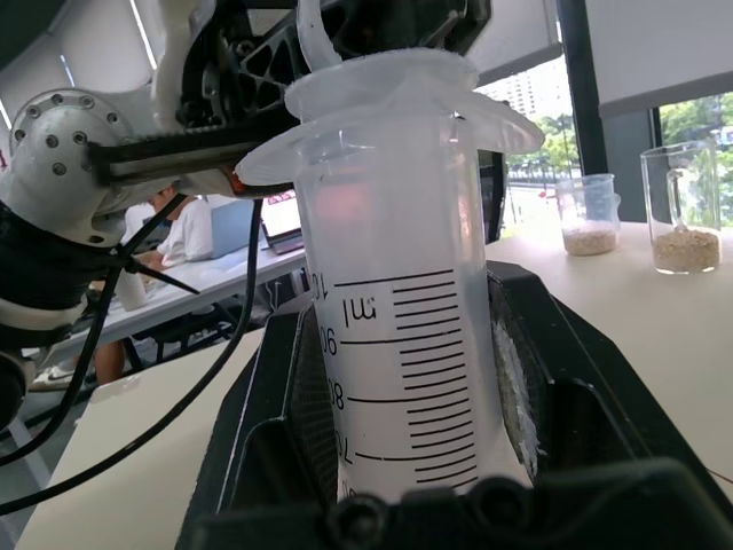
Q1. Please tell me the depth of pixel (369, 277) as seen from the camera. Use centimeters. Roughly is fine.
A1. 8 cm

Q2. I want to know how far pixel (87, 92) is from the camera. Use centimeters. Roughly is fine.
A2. 19 cm

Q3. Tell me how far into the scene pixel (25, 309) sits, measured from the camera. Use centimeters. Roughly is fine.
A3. 21 cm

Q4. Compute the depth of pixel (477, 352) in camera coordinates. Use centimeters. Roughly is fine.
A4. 8 cm

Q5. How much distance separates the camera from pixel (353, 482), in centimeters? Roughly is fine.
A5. 8 cm

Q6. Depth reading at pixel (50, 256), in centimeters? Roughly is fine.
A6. 20 cm

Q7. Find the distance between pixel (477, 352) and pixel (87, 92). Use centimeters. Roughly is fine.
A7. 19 cm

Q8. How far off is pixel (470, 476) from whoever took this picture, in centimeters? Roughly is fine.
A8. 8 cm

